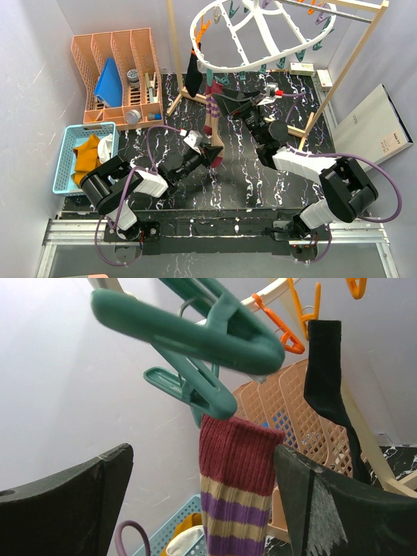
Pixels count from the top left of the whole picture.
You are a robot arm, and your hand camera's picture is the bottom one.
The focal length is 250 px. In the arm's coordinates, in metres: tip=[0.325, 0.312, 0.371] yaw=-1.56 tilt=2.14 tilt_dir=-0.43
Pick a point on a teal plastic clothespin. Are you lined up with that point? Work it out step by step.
Teal plastic clothespin: at (202, 336)
Spot straight below the gripper: (261, 533)
Gap right in the picture ≈ 0.033 m (measured in the arm's xy plane; from this camera angle, the point appears left of the landing spot)
Gap up in the picture ≈ -0.049 m (measured in the arm's xy plane; from this camera angle, the point appears above the landing spot)
Picture right, in the arm's axes = (cos(yaw), sin(yaw)) = (cos(-1.56), sin(-1.56)) = (0.011, -1.000)
Picture up, in the arm's axes = (-sin(yaw), cos(yaw)) = (1.000, 0.011)
Move = gap right × picture right + gap up × picture up = 0.033 × (0.011, -1.000) + (-0.049) × (1.000, 0.011) = (-0.049, -0.034) m
New position = tip + move = (0.325, 0.312) + (-0.049, -0.034) = (0.276, 0.278) m
Distance to move = √((-0.049)² + (-0.034)²) = 0.060 m
Lined up (within 0.02 m)? 0.060 ≥ 0.02, so no
